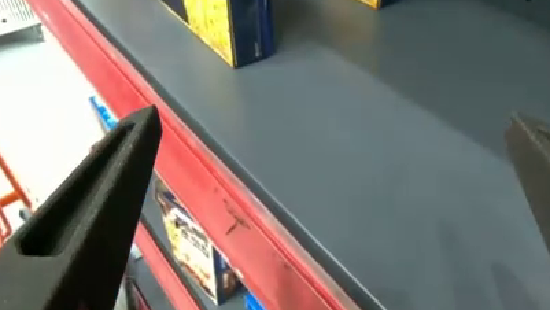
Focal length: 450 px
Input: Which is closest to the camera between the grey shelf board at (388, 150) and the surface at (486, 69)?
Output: the grey shelf board at (388, 150)
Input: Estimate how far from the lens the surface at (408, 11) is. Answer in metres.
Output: 0.402 metres
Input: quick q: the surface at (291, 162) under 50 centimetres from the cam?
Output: yep
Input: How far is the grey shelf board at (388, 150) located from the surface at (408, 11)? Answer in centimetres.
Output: 18.7 centimetres
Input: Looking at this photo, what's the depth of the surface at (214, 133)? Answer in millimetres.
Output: 296 millimetres
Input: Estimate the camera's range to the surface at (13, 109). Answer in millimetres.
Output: 1616 millimetres
